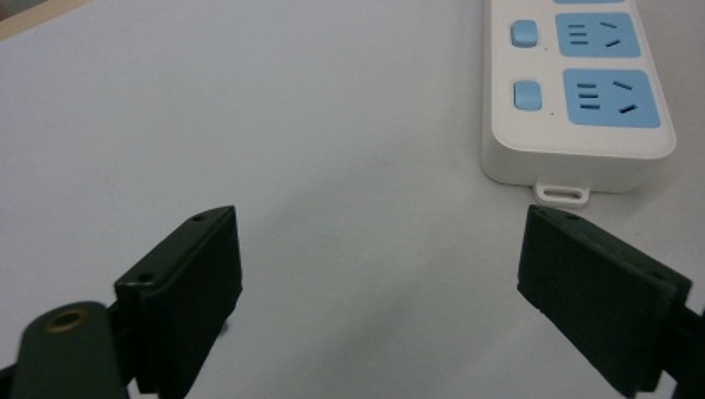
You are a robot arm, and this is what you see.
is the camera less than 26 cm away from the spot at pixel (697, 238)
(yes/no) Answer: yes
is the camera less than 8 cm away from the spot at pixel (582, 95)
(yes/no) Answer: no
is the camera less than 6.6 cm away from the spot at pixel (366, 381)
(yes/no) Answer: no
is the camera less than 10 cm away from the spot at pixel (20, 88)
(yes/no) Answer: no
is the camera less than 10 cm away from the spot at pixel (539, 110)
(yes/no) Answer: no
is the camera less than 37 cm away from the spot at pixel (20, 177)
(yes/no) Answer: yes
